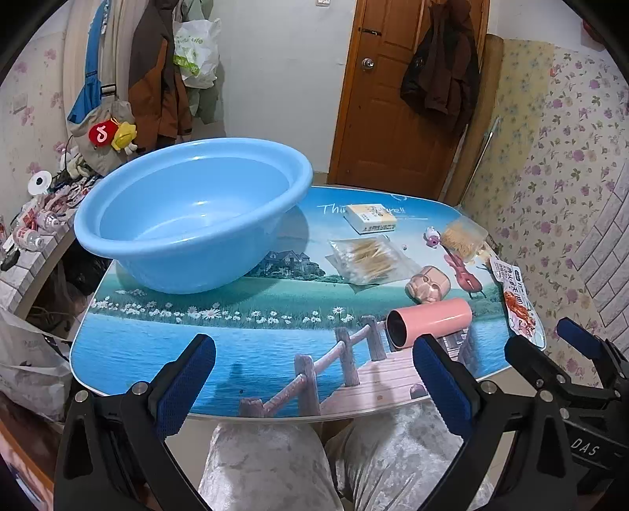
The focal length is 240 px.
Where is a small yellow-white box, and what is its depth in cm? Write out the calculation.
Location: (372, 218)
Edges: (346, 219), (396, 218)
Size in pixels = √((396 - 346)² + (219 - 218)²) = 50 px
Real size ≈ 7.2 cm
Depth = focal length · real size / size in pixels = 240 · 7.2 / 50 = 34.6 cm
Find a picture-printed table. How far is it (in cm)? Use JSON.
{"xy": [244, 354], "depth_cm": 18.1}
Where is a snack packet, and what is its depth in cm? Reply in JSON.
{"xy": [517, 305], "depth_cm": 24.4}
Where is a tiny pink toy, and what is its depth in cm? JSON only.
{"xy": [433, 238], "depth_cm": 31.7}
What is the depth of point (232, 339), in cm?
18.9
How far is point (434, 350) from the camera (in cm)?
8.8
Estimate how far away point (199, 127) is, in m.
1.317
